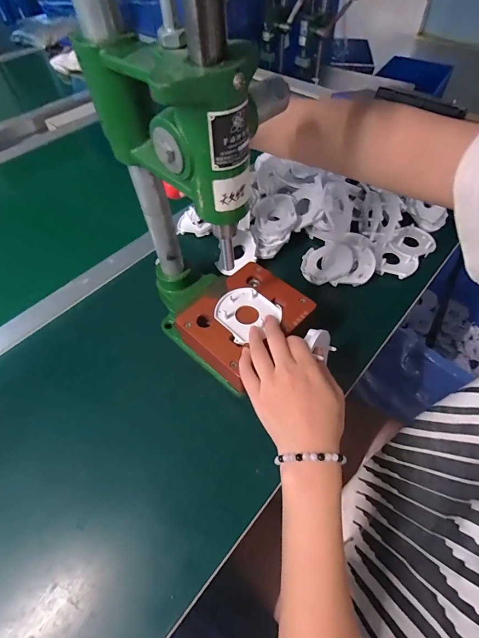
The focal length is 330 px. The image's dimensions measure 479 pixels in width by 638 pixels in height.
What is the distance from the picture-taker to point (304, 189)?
0.476 metres

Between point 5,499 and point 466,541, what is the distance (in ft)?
1.371

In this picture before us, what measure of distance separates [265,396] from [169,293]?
20.8cm

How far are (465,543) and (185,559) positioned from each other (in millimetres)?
259

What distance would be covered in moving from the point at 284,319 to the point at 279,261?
6.47 inches

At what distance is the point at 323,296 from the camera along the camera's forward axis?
0.448 m

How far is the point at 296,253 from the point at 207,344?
0.795 feet

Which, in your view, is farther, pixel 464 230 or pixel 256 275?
pixel 256 275

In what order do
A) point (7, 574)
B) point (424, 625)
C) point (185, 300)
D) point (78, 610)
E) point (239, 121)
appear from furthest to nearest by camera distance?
point (185, 300) > point (7, 574) > point (78, 610) > point (424, 625) > point (239, 121)

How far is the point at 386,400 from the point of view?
0.713 m

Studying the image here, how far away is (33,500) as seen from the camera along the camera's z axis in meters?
0.358

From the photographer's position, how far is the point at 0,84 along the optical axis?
1.173 m

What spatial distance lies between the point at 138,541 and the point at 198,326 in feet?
0.739

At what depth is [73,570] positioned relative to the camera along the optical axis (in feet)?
0.970

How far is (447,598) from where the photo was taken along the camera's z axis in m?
0.205

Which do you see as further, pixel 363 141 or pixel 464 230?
pixel 363 141

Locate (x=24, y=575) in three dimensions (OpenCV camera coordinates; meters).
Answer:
(-0.188, 0.227, 0.301)

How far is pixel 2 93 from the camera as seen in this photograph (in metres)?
1.189

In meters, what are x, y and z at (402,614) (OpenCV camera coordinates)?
(0.134, 0.240, 0.260)

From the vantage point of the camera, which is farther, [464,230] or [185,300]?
[185,300]

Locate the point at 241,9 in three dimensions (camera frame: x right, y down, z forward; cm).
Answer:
(1.6, -118.7, 127.8)

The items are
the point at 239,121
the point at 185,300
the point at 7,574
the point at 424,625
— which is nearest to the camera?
the point at 239,121

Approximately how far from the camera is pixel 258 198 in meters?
0.509
